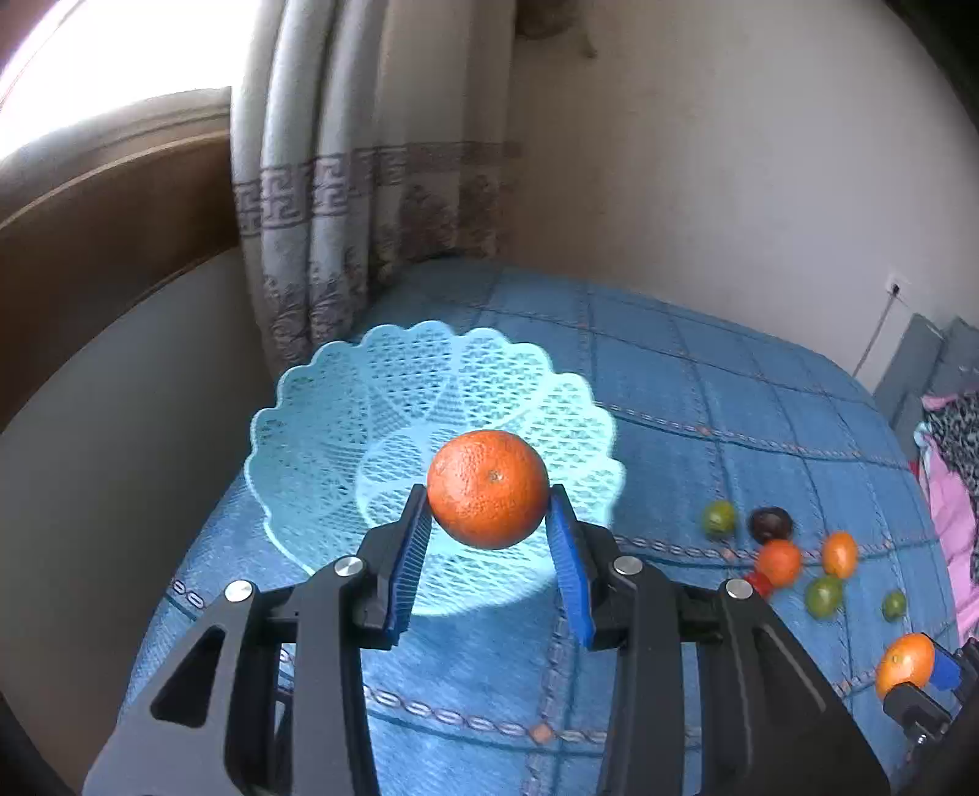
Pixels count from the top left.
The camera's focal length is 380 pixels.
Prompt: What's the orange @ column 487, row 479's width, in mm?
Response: It's about 36 mm across.

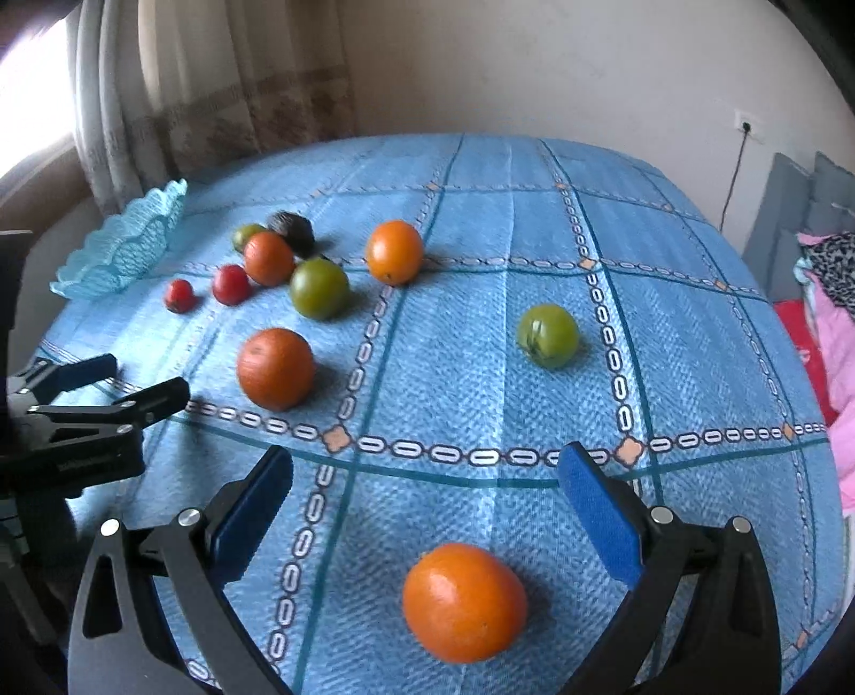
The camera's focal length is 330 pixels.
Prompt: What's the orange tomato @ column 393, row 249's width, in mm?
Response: It's about 34 mm across.

